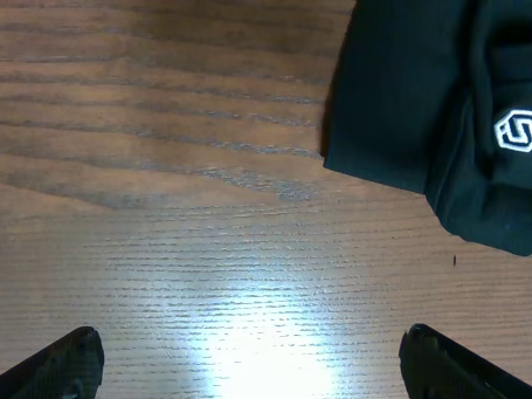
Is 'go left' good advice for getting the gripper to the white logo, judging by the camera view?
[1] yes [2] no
[2] no
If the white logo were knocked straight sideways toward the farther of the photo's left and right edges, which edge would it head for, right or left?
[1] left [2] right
[1] left
